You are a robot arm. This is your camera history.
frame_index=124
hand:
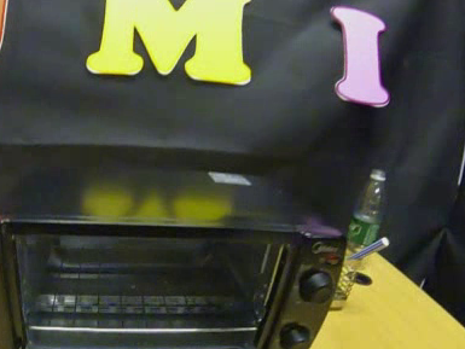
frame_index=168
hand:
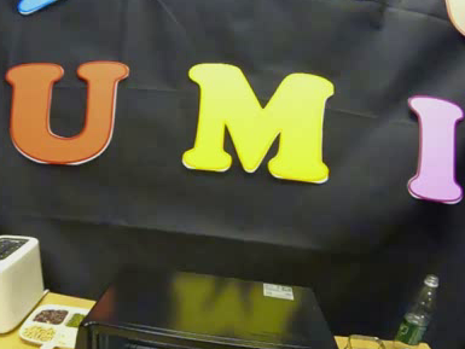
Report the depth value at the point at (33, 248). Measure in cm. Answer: 67.9 centimetres
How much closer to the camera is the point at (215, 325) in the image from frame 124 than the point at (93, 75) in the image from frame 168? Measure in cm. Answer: 45.4 centimetres
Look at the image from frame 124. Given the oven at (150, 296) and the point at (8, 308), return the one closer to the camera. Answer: The point at (8, 308)
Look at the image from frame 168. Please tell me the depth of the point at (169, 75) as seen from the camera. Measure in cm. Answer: 82.8 centimetres
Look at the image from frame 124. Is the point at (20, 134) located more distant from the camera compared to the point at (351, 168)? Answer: No
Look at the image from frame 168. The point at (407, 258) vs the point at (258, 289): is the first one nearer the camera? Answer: No
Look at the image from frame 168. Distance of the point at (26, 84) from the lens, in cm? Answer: 80.4 centimetres
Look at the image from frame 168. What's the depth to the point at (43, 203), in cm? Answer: 81.1 centimetres
